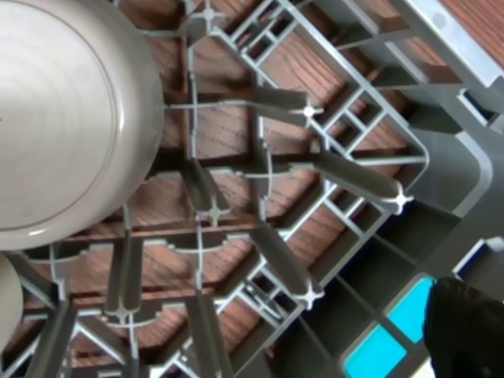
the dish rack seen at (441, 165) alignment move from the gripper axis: right 13 cm, then down 6 cm
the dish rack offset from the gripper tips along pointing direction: 15 cm
